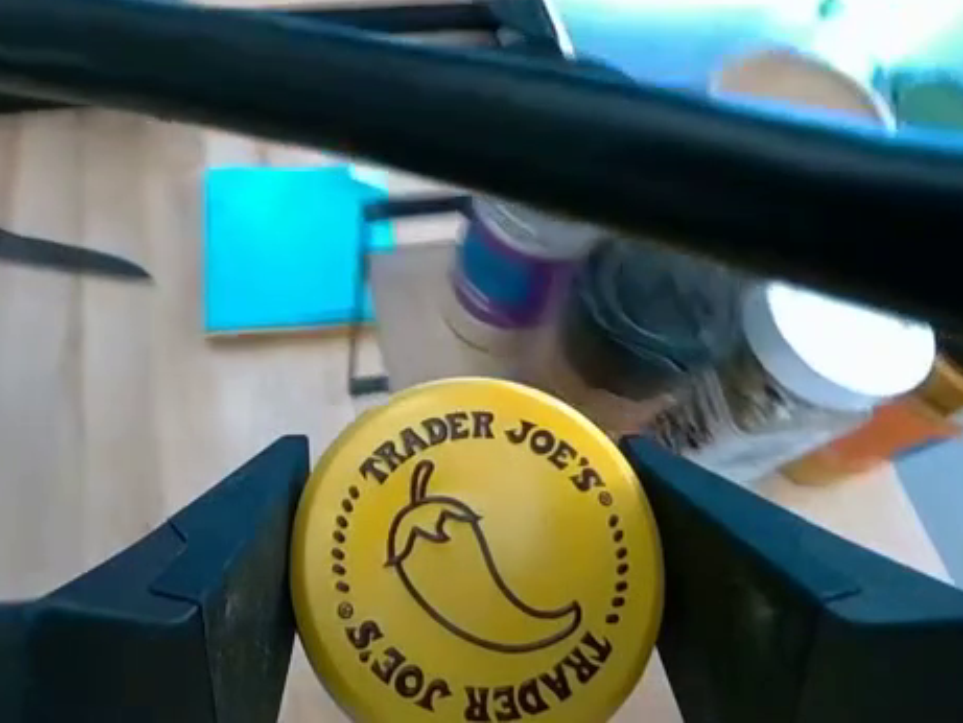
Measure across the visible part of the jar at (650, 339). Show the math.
Physical size: about 3.8 cm
Opposite edges: (570, 290), (698, 369)
Size in pixels = sqrt((698 - 570)^2 + (369 - 290)^2) = 150 px
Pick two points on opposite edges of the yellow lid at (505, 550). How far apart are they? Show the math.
Physical size: about 4.5 cm
Opposite edges: (293, 550), (659, 550)
Size in pixels = 659 - 293 = 366 px
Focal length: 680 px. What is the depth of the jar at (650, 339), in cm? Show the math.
Distance from the camera = focal length * physical size / size in pixels = 680 * 3.8 / 150 = 17.2 cm
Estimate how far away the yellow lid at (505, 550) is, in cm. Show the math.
Distance from the camera = focal length * physical size / size in pixels = 680 * 4.5 / 366 = 8.4 cm
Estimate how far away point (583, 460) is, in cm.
8.7
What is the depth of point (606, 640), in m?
0.079
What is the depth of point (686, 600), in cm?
8.1
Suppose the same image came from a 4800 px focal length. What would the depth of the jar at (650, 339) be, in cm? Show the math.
Distance from the camera = focal length * physical size / size in pixels = 4800 * 3.8 / 150 = 121.6 cm
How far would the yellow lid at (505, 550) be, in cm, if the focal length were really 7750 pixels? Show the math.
Distance from the camera = focal length * physical size / size in pixels = 7750 * 4.5 / 366 = 95.3 cm
